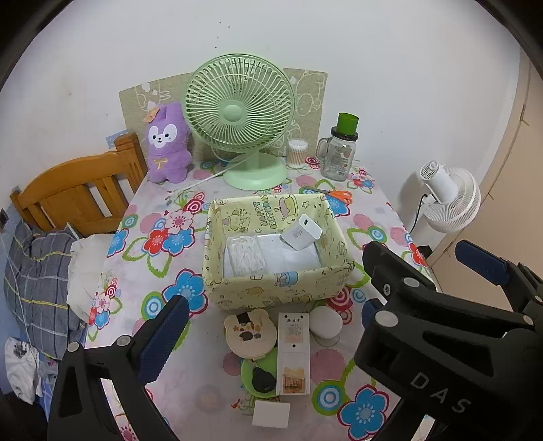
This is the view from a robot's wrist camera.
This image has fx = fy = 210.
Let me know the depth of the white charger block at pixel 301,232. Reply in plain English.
Looking through the camera, the white charger block at pixel 301,232 is about 343 millimeters away.
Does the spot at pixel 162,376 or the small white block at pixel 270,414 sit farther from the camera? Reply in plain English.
Of the pair the spot at pixel 162,376 and the small white block at pixel 270,414, the one farther out is the spot at pixel 162,376.
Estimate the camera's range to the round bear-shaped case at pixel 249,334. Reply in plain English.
From the lens, the round bear-shaped case at pixel 249,334 is about 274 millimeters away.
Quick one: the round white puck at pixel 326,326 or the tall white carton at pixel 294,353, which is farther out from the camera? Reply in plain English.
Between the tall white carton at pixel 294,353 and the round white puck at pixel 326,326, the one lying at greater depth is the round white puck.
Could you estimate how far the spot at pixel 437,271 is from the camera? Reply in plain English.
The distance from the camera to the spot at pixel 437,271 is 1148 millimeters.
